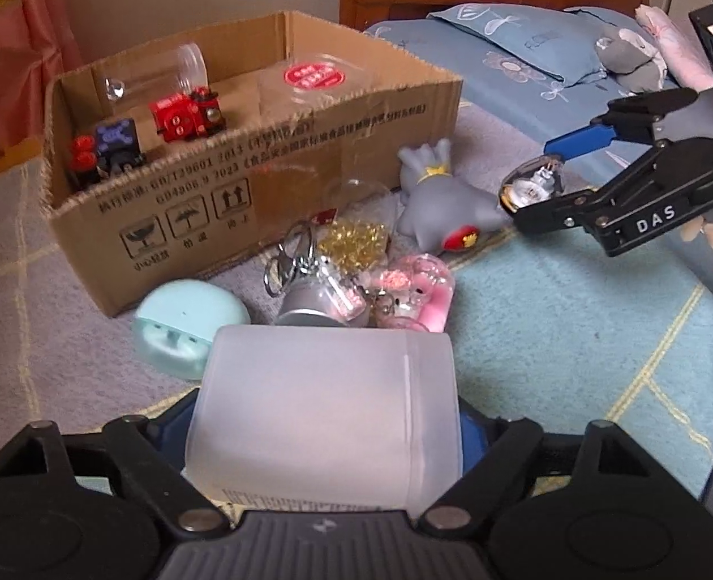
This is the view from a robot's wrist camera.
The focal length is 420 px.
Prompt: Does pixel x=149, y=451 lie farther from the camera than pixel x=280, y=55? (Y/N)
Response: N

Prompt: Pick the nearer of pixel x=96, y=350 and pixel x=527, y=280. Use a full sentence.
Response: From the camera's viewpoint, the closer of pixel x=96, y=350 and pixel x=527, y=280 is pixel x=96, y=350.

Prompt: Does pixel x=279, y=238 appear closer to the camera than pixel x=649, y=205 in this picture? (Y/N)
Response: N

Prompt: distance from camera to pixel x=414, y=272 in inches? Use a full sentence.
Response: Measured from the camera, pixel x=414, y=272 is 8 inches away.

